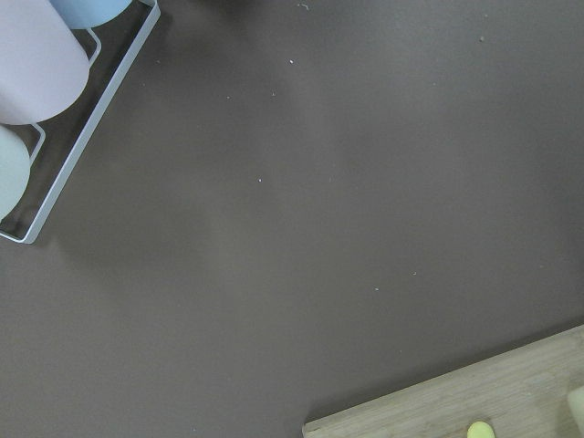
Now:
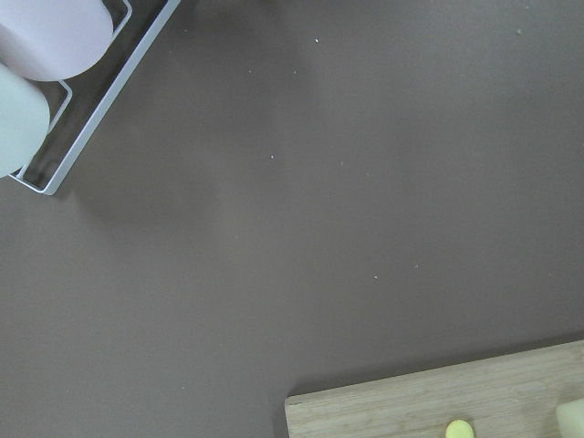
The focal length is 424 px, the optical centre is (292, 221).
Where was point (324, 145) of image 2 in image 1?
[310, 163]
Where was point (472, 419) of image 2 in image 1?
[490, 418]
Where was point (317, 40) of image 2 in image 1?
[291, 62]
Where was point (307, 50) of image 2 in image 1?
[283, 72]
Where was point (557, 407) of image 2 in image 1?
[568, 394]
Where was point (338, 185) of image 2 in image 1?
[329, 202]
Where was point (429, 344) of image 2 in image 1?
[437, 349]
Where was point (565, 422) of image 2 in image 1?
[577, 408]
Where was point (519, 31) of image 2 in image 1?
[481, 38]
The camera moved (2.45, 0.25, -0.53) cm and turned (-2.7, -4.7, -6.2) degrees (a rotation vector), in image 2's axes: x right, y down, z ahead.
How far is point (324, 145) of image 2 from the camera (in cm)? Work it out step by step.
Same point in image 1: (310, 163)
Lens distortion: small
With the camera's turn undone = (310, 163) rotated by (2.7, 4.7, 6.2) degrees = (353, 146)
Shift in x = 353 − 324 = 29 px
Pixels from centre = 353 − 292 = 61 px
Depth = (focal length × move right − pixels from centre × move ahead) ÷ shift = (424 × 2.45 − 61 × (-0.53)) ÷ 29 = (1038.8 − (-32.33)) ÷ 29 = 1071.13 ÷ 29 = 36.9 cm
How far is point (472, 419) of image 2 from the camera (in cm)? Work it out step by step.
Same point in image 1: (490, 418)
Lens distortion: small
With the camera's turn undone = (490, 418) rotated by (2.7, 4.7, 6.2) degrees = (507, 424)
Shift in x = 507 − 472 = 35 px
Pixels from centre = 507 − 292 = 215 px
Depth = (focal length × move right − pixels from centre × move ahead) ÷ shift = (424 × 2.45 − 215 × (-0.53)) ÷ 35 = (1038.8 − (-113.95)) ÷ 35 = 1152.75 ÷ 35 = 32.9 cm
